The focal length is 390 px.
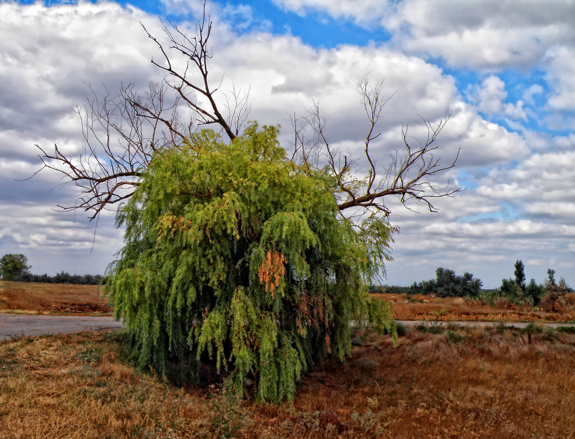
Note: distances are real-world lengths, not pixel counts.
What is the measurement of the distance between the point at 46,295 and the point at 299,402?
97.8ft

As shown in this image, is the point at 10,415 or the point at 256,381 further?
the point at 256,381

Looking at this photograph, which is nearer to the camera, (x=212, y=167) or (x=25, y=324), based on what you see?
(x=212, y=167)

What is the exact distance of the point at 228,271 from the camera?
1058 cm

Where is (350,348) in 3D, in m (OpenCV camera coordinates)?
(2.01, 4.11, 12.53)

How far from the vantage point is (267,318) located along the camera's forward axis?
1013cm

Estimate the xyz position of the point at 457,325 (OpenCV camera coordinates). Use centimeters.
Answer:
(718, 446, 1661)

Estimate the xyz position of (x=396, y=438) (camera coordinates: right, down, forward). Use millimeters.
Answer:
(2352, 4732, 8516)

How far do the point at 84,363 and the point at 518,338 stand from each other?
580 inches

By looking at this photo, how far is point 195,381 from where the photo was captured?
11078 millimetres

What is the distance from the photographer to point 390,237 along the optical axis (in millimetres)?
12125

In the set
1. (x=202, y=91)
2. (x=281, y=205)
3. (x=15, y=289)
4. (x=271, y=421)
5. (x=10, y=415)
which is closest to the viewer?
(x=10, y=415)

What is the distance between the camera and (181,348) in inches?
420

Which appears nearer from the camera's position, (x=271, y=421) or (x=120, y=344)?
(x=271, y=421)

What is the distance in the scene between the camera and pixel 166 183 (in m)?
10.3

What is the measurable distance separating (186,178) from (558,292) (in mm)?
26944

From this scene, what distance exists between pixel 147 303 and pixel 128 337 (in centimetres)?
295

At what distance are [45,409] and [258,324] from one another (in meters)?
4.71

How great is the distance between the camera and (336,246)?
438 inches

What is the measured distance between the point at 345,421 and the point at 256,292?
12.1ft

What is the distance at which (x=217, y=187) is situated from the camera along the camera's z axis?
10.6 metres

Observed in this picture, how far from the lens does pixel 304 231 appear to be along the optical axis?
9.48 metres

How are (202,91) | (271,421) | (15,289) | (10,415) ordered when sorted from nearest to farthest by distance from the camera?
(10,415)
(271,421)
(202,91)
(15,289)
